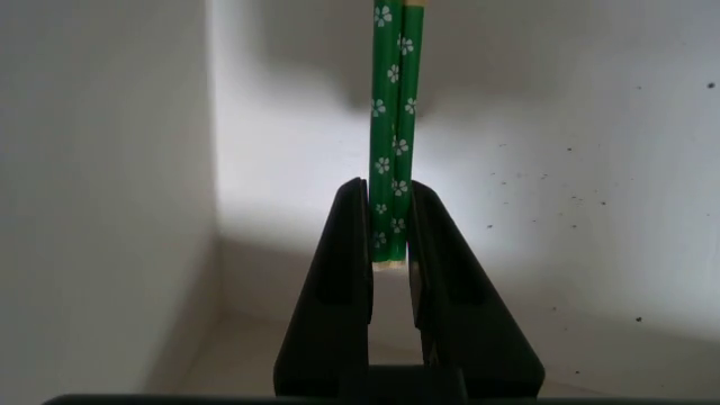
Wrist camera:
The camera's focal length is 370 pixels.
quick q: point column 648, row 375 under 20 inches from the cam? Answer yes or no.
yes
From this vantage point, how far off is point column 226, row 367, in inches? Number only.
7.4
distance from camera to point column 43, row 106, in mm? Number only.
83
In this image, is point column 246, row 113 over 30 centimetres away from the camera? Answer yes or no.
no
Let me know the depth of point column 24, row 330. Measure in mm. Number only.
89
